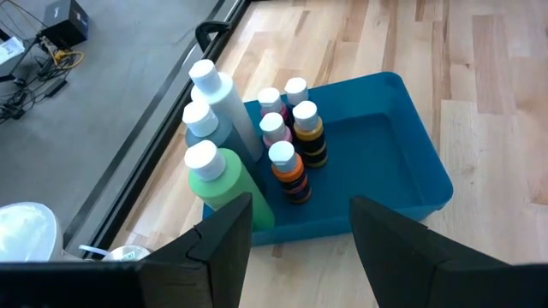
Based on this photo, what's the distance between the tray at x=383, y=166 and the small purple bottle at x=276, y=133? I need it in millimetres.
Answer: 152 mm
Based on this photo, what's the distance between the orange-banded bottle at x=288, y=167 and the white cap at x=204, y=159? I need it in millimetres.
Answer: 95 mm
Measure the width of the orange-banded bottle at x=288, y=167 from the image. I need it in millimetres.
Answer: 30 mm
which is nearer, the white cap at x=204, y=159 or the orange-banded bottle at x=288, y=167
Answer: the white cap
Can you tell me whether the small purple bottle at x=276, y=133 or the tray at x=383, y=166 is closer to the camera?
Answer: the small purple bottle
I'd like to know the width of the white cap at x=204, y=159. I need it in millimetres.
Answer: 26 mm
